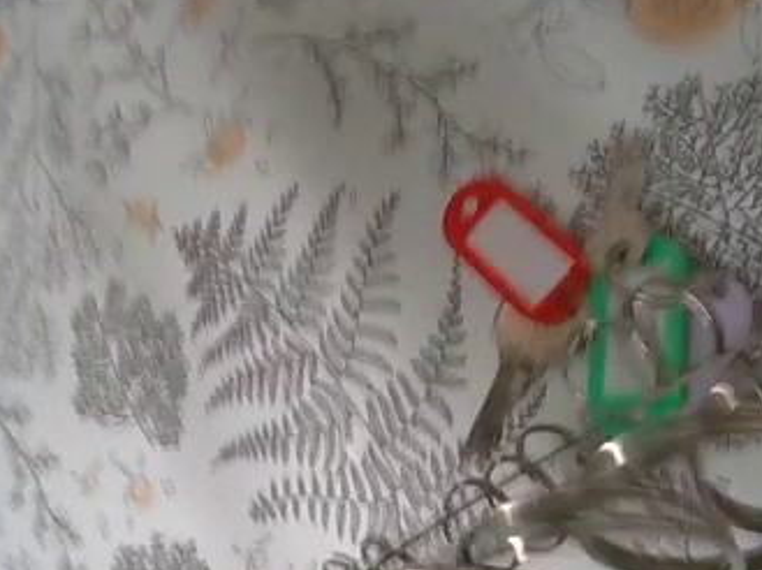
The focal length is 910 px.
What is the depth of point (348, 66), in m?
0.275
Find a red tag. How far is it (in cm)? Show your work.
Pixel: (526, 256)
Opposite edges: (489, 281), (548, 219)
Size in the image = sqrt((548 - 489)^2 + (281 - 219)^2) = 86 px
Physical size: about 2.1 cm
Depth = focal length * physical size / size in the image = 910 * 2.1 / 86 = 22.2 cm
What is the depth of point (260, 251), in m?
0.289
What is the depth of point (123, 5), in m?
0.348
